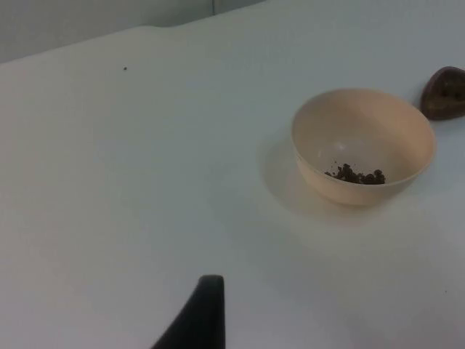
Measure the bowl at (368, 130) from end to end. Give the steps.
True size ≈ 14.0 cm
Opposite edges: (294, 146), (435, 146)
Size in pixels = 435 - 294 = 141 px
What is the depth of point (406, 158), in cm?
49.2
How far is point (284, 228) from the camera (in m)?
0.47
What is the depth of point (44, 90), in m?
0.63
